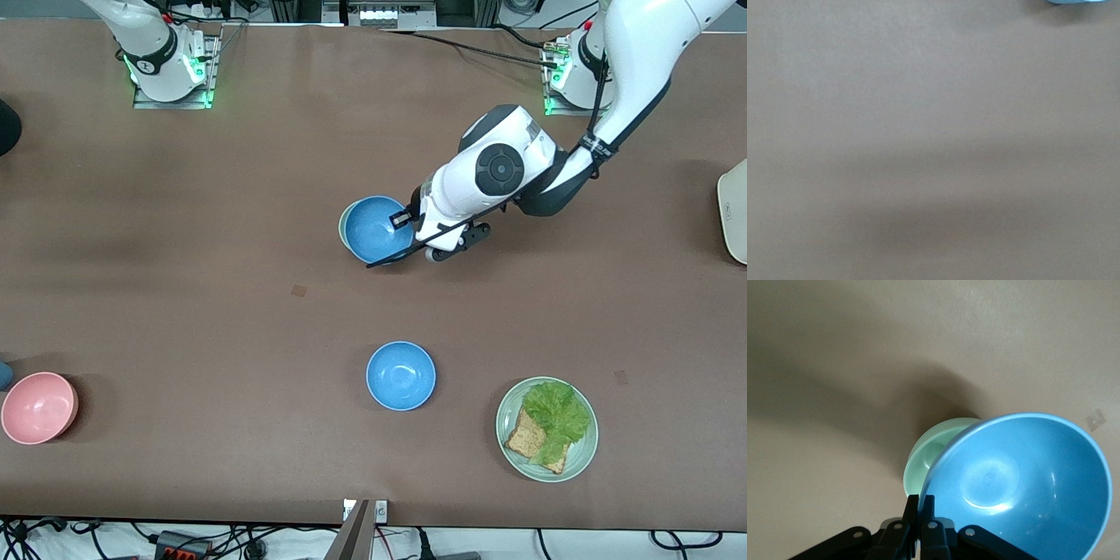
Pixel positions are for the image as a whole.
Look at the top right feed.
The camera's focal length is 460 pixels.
What is the depth value of the point at (x=1097, y=123) in centimetres?
55.9
How far away does the point at (x=912, y=179) sit from the point where this was shot in centimetres?
55.8
what is distance of the point at (x=872, y=227) to the camera
In centimetres, please.
56.3
So how far away from us is the point at (x=1099, y=87) in this picture in centimetres?
55.4
